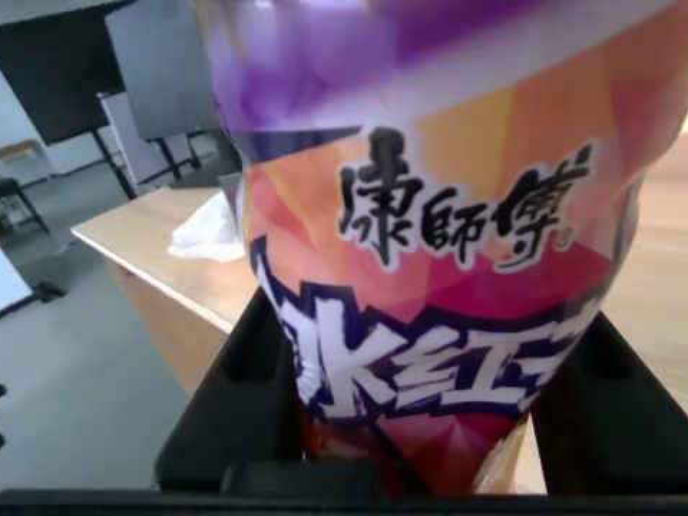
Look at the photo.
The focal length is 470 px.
For pixel (x=185, y=112) versus pixel (x=377, y=207), the deeper object is pixel (x=185, y=112).
For pixel (x=412, y=156) versus pixel (x=314, y=419), the deeper object is pixel (x=314, y=419).
For pixel (x=242, y=371) versus the bottle at (x=452, y=287), the deeper object is pixel (x=242, y=371).
For pixel (x=525, y=314) versus pixel (x=212, y=221), the deeper object is pixel (x=212, y=221).
The real-world distance between pixel (x=377, y=207) and pixel (x=314, y=419) is approximately 4.3 centimeters.
The distance from the bottle at (x=452, y=287) to pixel (x=525, y=314) is 1.2 centimeters.
